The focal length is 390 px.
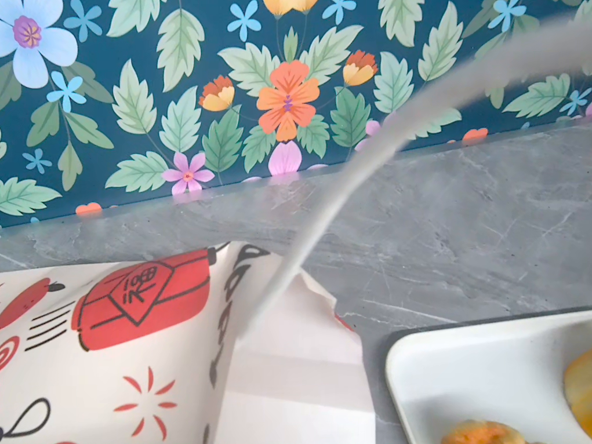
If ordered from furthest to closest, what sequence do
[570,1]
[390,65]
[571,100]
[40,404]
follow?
[571,100]
[570,1]
[390,65]
[40,404]

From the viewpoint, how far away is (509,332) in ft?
1.140

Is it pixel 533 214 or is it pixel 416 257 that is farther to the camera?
pixel 533 214

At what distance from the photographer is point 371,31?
0.452m

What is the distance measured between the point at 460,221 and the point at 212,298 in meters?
0.361

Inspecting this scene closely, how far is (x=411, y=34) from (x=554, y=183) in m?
0.214

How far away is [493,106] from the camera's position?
0.570m

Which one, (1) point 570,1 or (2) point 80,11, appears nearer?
(2) point 80,11

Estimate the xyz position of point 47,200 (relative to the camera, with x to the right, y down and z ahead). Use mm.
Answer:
(-300, -27, 422)

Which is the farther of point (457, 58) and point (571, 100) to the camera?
point (571, 100)

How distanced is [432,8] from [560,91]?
0.756ft

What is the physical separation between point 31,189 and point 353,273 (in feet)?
1.221

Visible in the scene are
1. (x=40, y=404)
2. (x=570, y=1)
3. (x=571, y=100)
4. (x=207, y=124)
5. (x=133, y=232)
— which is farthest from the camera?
(x=571, y=100)

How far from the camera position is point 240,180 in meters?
0.504

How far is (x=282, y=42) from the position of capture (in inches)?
16.71

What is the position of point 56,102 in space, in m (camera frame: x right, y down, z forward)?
(-0.246, -0.116, 0.371)

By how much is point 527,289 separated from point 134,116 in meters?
0.407

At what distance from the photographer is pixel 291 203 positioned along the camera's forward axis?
45.4cm

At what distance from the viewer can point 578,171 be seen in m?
0.515

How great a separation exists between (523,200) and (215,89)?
34.1cm

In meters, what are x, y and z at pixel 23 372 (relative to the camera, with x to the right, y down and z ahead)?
(-0.115, 0.059, 0.138)

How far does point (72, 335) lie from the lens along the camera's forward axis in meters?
0.143

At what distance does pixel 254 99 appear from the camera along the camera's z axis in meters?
0.449
